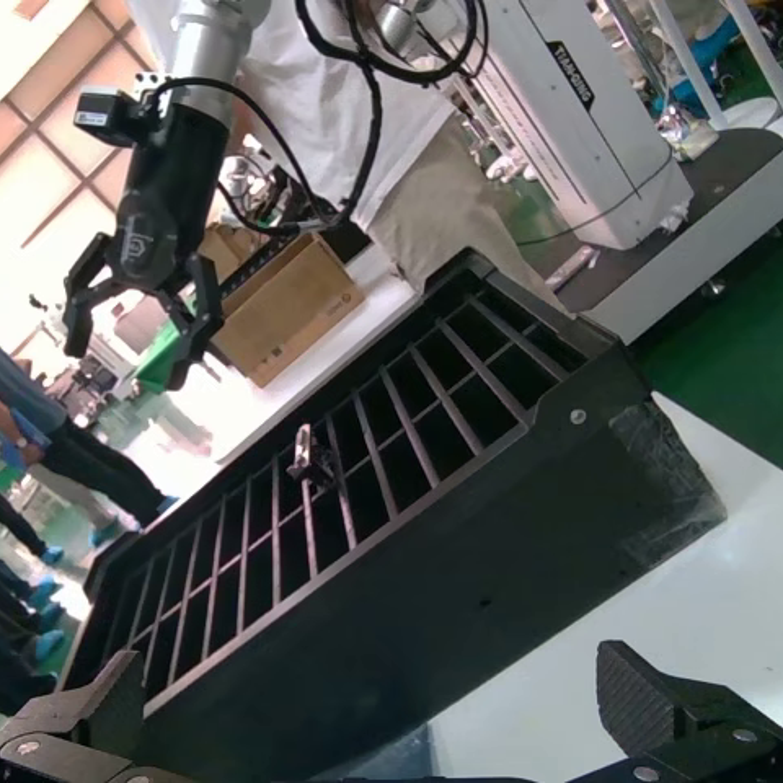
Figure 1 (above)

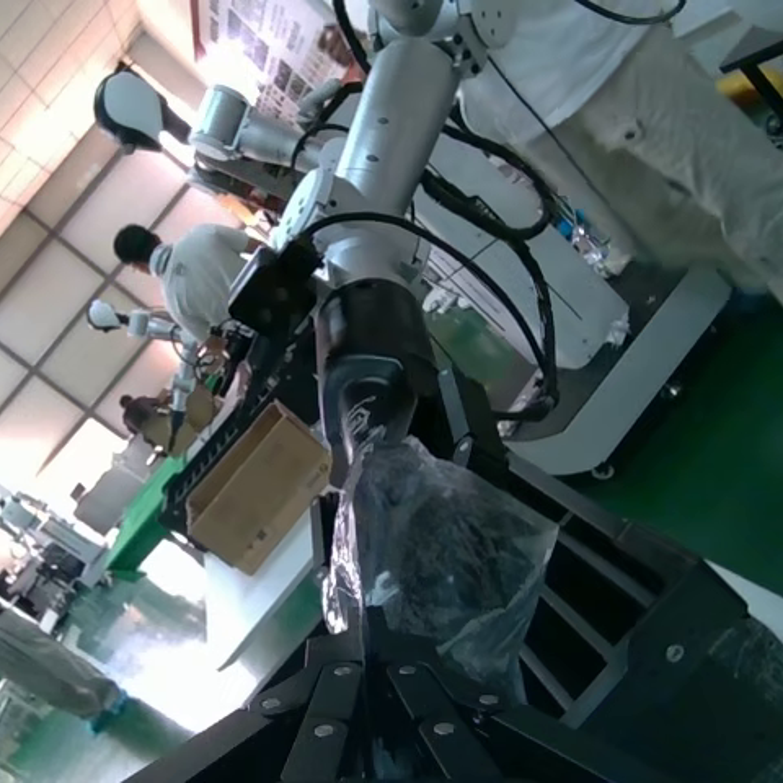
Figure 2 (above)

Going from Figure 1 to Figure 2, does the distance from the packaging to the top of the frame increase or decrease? increase
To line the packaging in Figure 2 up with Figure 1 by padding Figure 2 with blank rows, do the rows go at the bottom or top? bottom
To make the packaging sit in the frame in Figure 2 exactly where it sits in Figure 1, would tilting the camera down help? yes
